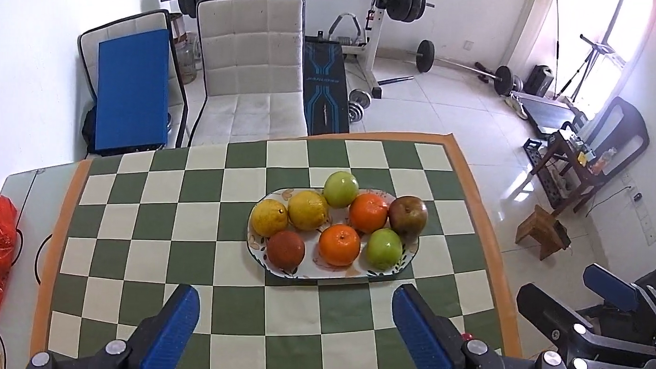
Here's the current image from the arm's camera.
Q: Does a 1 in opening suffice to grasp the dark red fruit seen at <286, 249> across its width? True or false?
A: False.
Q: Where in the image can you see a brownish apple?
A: <409, 214>
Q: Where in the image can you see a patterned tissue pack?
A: I can't answer that: there isn't a patterned tissue pack in the photo.
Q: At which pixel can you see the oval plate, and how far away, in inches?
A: <321, 272>, 16.8 in
